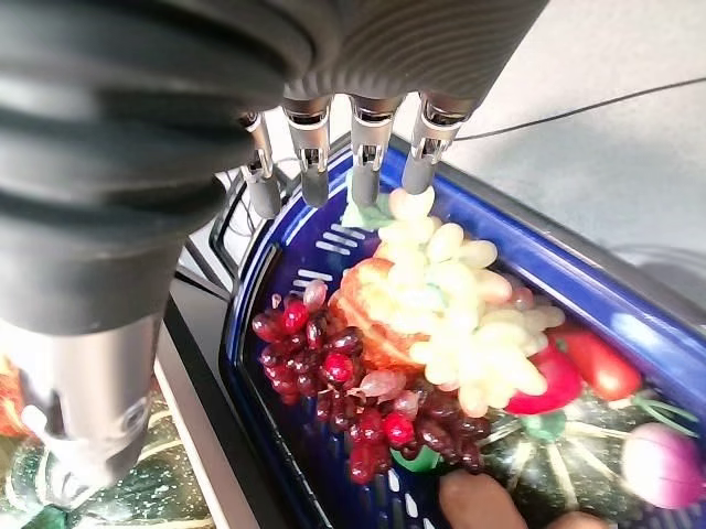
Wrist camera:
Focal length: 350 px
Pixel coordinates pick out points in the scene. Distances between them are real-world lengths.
Work out how far the spot at pixel (x=568, y=391) is from the spot at pixel (x=260, y=341).
30.7 cm.
Find the distance between the spot at pixel (x=370, y=90) and the camera.
8.3 cm.
What depth would a depth sensor at the camera report for the spot at pixel (x=260, y=341)?
39.3 cm.
